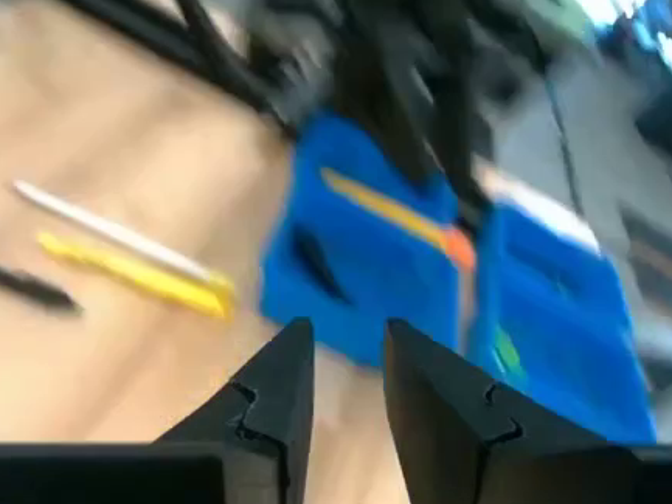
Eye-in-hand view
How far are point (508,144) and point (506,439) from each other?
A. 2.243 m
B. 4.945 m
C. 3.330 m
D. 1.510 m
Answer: C
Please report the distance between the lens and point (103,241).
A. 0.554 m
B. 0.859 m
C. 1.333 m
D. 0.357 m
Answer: D
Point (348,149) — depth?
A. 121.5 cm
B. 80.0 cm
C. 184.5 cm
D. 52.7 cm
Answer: D
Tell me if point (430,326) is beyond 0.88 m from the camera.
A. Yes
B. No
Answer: B
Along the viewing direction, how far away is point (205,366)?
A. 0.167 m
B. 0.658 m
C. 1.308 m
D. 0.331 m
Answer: D
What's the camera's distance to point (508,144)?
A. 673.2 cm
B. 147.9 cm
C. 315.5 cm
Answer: C
